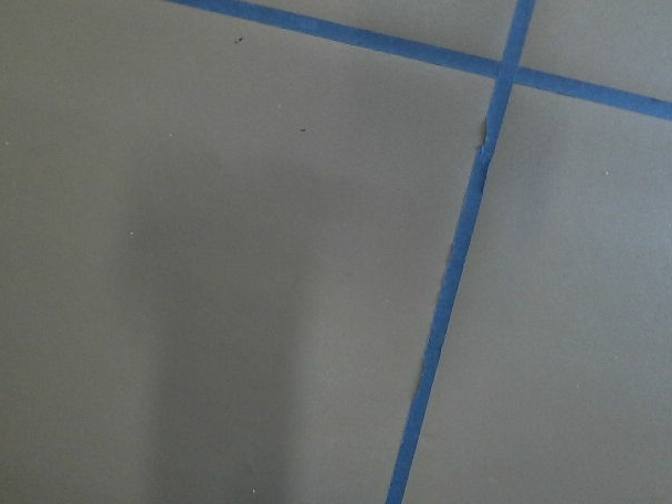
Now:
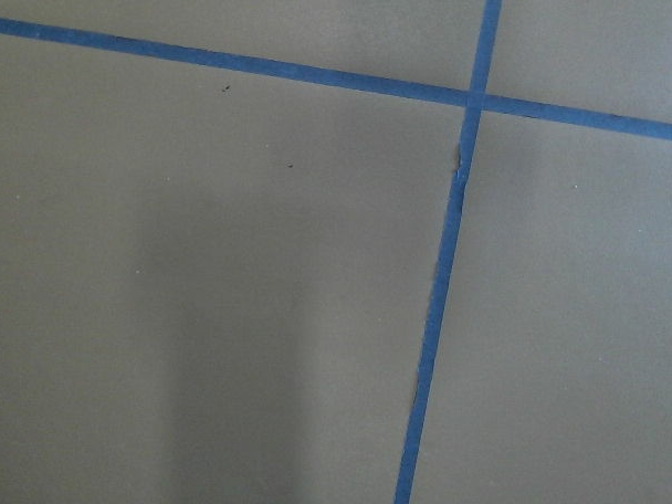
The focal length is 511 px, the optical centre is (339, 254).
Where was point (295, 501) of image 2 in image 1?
[285, 484]
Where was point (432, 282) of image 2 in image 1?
[446, 265]
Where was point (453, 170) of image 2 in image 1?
[478, 147]
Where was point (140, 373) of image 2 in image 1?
[129, 340]
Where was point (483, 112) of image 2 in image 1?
[514, 85]
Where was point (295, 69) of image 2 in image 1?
[315, 24]
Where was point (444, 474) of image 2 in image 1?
[443, 467]
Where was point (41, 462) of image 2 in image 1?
[18, 428]
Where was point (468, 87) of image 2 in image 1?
[500, 57]
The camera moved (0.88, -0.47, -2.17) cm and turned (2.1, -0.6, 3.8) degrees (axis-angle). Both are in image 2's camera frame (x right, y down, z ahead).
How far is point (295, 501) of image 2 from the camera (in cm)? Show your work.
Match in image 1: (285, 484)
Lens distortion: small
Corrected for the turn = (285, 484) rotated by (-2.1, 0.6, -3.8) degrees = (306, 510)
Parallax in x = 306 - 295 = 11 px
Pixels from centre = 306 - 339 = -33 px
Depth = (focal length * move right - pixels from centre * move ahead) / parallax = (511 * 0.88 - (-33) * (-2.17)) / 11 = (449.68 - 71.61) / 11 = 378.07 / 11 = 34.4 cm
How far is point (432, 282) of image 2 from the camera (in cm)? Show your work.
Match in image 1: (446, 265)
Lens distortion: small
Corrected for the turn = (446, 265) rotated by (-2.1, 0.6, -3.8) degrees = (453, 276)
Parallax in x = 453 - 432 = 21 px
Pixels from centre = 453 - 339 = 114 px
Depth = (focal length * move right - pixels from centre * move ahead) / parallax = (511 * 0.88 - 114 * (-2.17)) / 21 = (449.68 - (-247.38)) / 21 = 697.06 / 21 = 33.2 cm
